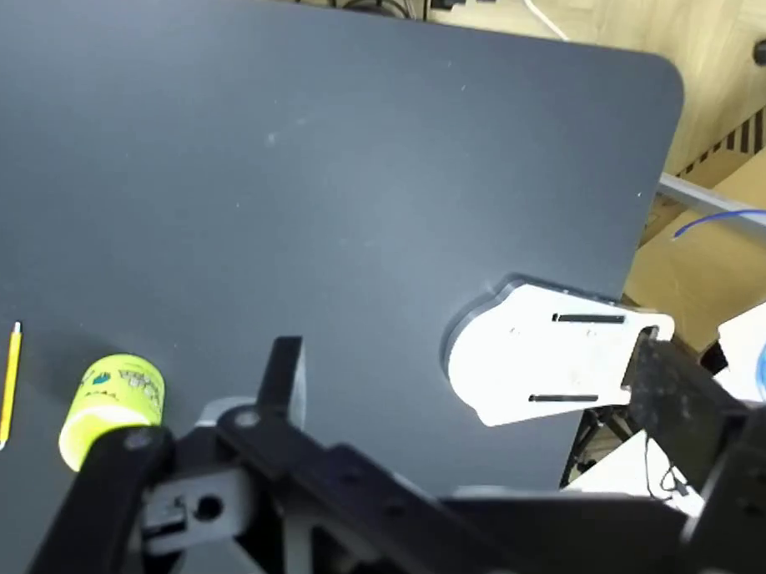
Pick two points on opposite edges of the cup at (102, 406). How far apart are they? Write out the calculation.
Real size ≈ 11.3 cm
Endpoints: (61, 430), (160, 374)
Apparent size = √((160 - 61)² + (430 - 374)²) = 114 px
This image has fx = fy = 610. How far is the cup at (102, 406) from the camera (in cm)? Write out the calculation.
Depth = focal length × real size / apparent size = 610 × 11.3 / 114 = 60.5 cm
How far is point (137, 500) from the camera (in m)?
0.092
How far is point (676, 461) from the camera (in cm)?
13.9
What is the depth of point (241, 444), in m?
0.108
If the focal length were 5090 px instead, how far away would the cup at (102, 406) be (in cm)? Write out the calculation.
Depth = focal length × real size / apparent size = 5090 × 11.3 / 114 = 504.5 cm
